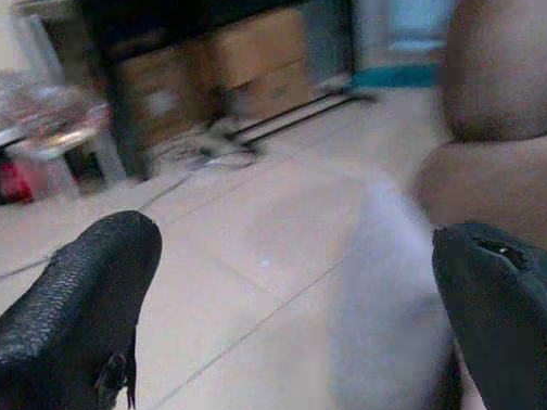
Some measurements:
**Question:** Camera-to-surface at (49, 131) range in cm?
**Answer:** about 146.2 centimetres

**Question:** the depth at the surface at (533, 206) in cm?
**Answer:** about 56.1 centimetres

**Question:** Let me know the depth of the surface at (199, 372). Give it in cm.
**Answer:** about 90.8 centimetres

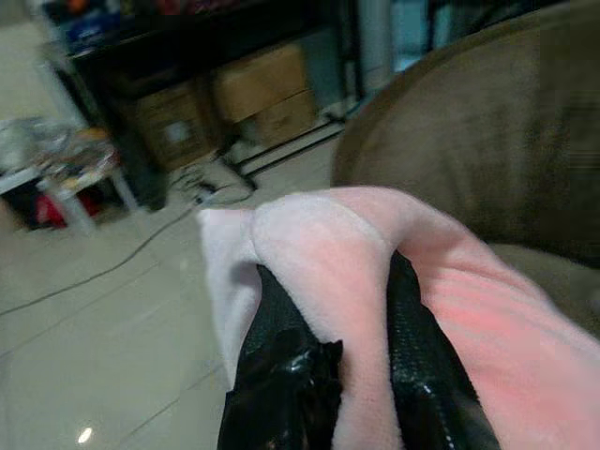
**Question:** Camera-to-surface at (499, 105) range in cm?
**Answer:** about 58.8 centimetres

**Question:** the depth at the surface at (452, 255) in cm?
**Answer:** about 12.1 centimetres

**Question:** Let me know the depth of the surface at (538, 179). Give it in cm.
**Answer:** about 59.6 centimetres

